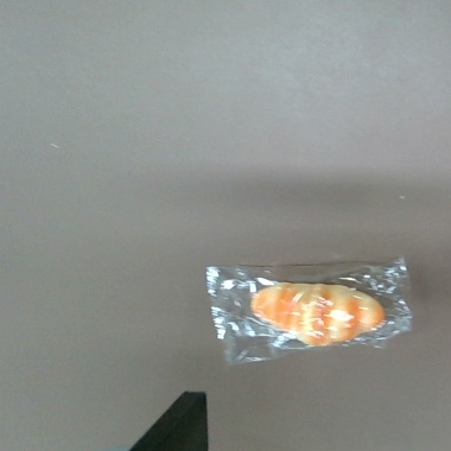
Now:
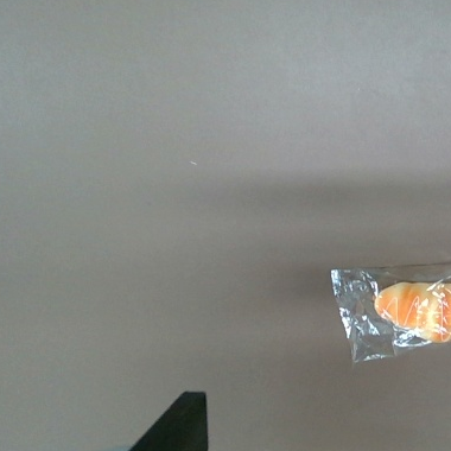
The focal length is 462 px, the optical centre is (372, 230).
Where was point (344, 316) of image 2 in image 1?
[218, 316]
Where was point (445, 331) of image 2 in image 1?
[322, 335]
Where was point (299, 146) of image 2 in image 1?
[172, 132]
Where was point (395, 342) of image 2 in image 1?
[273, 344]
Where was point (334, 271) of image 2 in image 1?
[210, 268]
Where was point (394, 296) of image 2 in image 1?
[270, 296]
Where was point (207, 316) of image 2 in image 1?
[68, 311]
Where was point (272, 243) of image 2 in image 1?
[142, 235]
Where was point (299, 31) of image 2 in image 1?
[173, 8]
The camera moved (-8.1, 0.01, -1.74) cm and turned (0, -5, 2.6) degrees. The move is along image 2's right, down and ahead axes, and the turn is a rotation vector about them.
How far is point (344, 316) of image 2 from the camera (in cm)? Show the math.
Same point in image 1: (218, 316)
Lens distortion: small
With the camera's turn undone = (218, 316) rotated by (0, 5, -2.6) degrees = (266, 320)
Disparity in x = 266 − 344 = -78 px
Pixels from centre = 266 − 372 = -106 px
Depth = (focal length × move right − pixels from centre × move ahead) ÷ disparity = (462 × (-8.1) − (-106) × (-1.74)) ÷ (-78) = (-3742.2 − 184.44) ÷ (-78) = -3926.64 ÷ (-78) = 50.3 cm
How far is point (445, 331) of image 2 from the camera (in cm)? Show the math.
Same point in image 1: (322, 335)
Lens distortion: small
With the camera's turn undone = (322, 335) rotated by (0, 5, -2.6) degrees = (367, 336)
Disparity in x = 367 − 445 = -78 px
Pixels from centre = 367 − 372 = -5 px
Depth = (focal length × move right − pixels from centre × move ahead) ÷ disparity = (462 × (-8.1) − (-5) × (-1.74)) ÷ (-78) = (-3742.2 − 8.7) ÷ (-78) = -3750.9 ÷ (-78) = 48.1 cm
